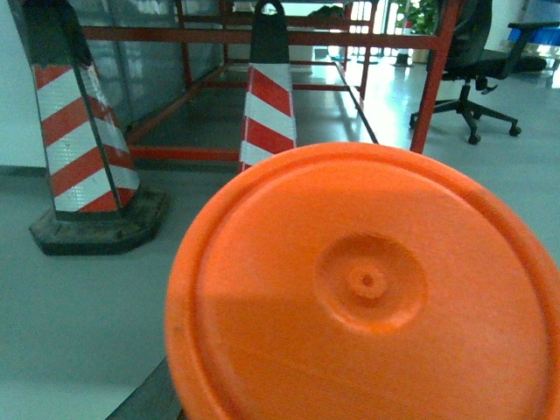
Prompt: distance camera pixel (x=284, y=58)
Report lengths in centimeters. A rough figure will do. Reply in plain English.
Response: Roughly 93 centimetres.

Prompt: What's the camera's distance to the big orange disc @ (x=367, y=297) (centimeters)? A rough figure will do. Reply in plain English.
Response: 8 centimetres.

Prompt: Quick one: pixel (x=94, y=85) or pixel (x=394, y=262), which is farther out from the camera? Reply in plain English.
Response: Pixel (x=94, y=85) is the more distant one.

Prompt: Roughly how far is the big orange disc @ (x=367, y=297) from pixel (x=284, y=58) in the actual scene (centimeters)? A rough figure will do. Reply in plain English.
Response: Approximately 97 centimetres.

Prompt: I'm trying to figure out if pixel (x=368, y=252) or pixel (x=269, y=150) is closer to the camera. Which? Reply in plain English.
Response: Going with pixel (x=368, y=252).

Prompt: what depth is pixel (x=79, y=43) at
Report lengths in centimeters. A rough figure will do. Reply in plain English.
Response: Estimated at 90 centimetres.

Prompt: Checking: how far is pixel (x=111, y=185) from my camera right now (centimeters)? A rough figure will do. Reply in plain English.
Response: Somewhere near 102 centimetres.

